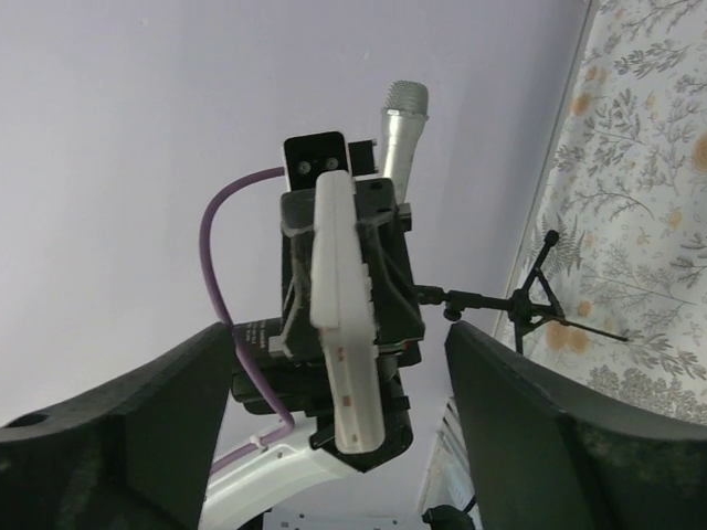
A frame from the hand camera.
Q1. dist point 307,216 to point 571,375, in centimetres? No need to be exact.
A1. Estimated: 45 centimetres.

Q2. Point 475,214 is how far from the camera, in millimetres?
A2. It's 789 millimetres away.

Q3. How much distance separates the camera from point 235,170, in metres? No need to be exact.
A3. It's 0.71 metres away.

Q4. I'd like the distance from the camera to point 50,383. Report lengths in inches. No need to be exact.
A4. Close to 30 inches.

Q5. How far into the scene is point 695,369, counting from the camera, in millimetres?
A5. About 420 millimetres.

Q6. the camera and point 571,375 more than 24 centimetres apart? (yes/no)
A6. Yes.

